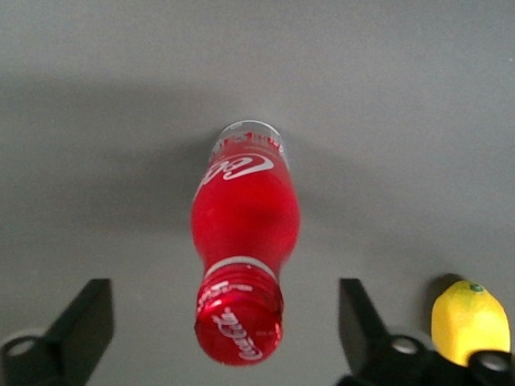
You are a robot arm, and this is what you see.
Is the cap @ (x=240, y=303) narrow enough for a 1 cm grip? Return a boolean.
false
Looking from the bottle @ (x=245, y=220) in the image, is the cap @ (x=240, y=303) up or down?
down
